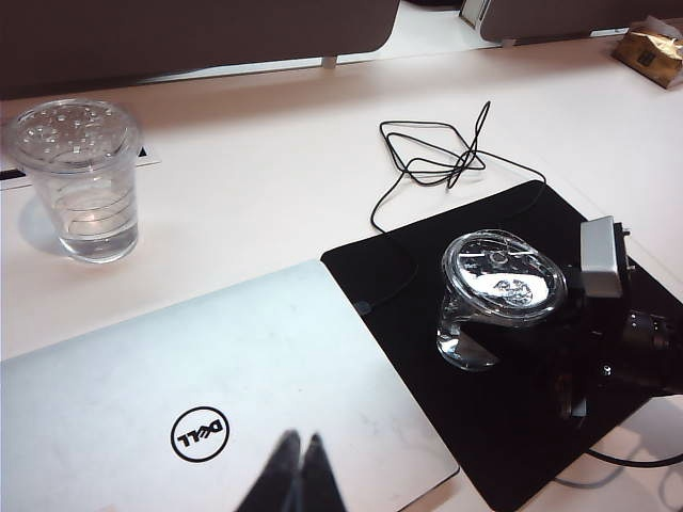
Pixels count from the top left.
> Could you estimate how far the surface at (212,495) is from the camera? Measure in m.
0.328 m
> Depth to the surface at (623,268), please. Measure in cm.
33.8 cm
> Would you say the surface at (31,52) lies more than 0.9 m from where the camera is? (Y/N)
N
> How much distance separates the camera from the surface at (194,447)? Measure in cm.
34.6 cm
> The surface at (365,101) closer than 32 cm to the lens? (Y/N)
N
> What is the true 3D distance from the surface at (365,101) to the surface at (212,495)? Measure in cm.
57.3 cm
